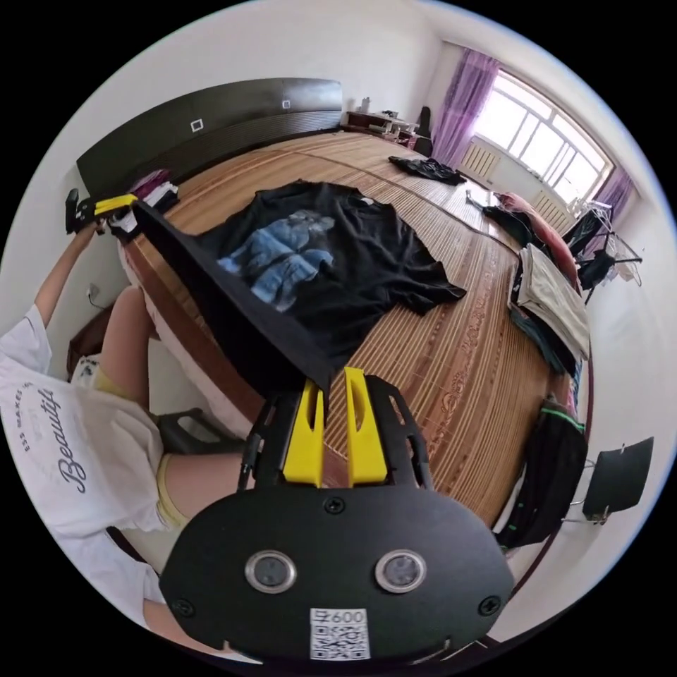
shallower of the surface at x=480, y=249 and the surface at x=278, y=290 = The surface at x=278, y=290.
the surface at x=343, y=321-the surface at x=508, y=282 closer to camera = The surface at x=343, y=321.
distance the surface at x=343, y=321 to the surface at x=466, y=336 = 30.7 centimetres.
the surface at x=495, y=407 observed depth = 36.4 centimetres.
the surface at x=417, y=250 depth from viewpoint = 54.5 centimetres.
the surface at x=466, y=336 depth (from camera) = 42.9 centimetres.
